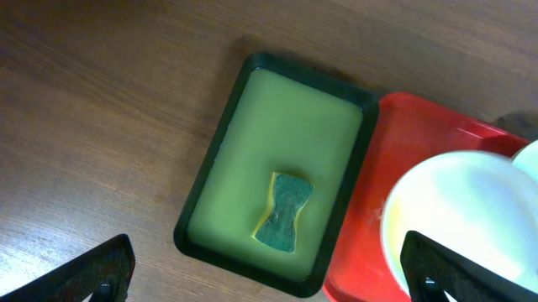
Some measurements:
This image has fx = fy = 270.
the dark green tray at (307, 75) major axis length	28.1 cm
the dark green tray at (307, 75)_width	19.1 cm
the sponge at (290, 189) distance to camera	35.9 cm
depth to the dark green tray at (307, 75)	37.3 cm
